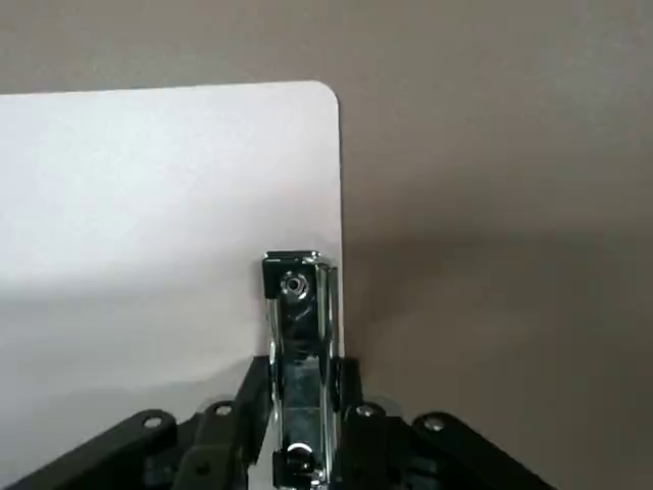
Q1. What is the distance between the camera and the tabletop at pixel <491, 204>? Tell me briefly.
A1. About 14.6 centimetres.

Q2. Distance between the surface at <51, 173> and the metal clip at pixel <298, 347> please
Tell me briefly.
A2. Just about 11.5 centimetres.

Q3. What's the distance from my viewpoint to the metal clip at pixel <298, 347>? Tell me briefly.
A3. 14.0 centimetres from the camera.

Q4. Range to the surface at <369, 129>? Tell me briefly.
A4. Roughly 14.4 centimetres.

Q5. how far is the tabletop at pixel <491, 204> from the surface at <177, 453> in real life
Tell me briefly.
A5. ~12.7 centimetres

